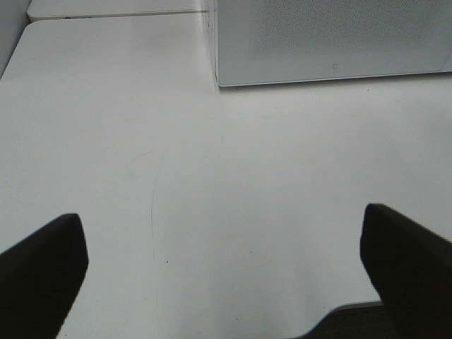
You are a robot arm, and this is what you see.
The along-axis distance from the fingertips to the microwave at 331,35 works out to 41.2 centimeters.
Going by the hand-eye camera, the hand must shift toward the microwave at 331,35 up.
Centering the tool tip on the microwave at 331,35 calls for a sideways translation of 15.5 centimeters right.
